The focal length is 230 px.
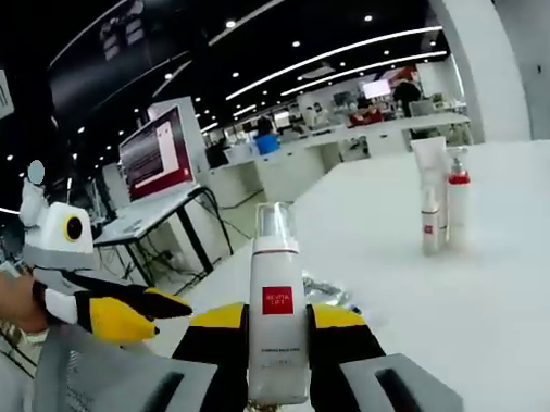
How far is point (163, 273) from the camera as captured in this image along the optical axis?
2182 millimetres

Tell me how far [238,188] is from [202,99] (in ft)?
9.019

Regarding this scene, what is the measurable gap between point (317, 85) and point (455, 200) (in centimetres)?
558.7

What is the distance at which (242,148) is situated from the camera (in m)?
3.501

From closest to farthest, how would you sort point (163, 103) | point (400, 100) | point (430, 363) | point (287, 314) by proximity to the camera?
point (287, 314) < point (430, 363) < point (400, 100) < point (163, 103)

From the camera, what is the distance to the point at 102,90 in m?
0.479

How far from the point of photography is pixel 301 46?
3856mm

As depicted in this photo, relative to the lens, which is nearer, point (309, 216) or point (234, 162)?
point (309, 216)

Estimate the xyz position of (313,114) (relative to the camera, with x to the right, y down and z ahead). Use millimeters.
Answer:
(913, -2174, 5127)

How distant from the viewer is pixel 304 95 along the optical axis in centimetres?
512.7

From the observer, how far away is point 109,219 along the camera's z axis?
117.1cm

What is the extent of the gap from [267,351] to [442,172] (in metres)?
0.348

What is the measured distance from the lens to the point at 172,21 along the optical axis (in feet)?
1.391

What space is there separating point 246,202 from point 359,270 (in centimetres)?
371.1

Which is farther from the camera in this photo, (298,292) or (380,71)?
(380,71)

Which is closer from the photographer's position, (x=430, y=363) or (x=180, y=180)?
(x=430, y=363)

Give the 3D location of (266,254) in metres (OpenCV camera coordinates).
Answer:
(-0.005, 0.027, 0.126)

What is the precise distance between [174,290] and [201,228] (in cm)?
65.1

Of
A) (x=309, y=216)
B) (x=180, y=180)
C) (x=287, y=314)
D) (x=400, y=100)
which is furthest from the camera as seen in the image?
(x=400, y=100)

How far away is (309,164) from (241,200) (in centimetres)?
161.4

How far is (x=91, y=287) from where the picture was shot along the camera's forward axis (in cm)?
15.4

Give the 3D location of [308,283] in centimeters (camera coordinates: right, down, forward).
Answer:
(5.7, 13.4, 38.2)

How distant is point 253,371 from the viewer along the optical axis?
0.086m
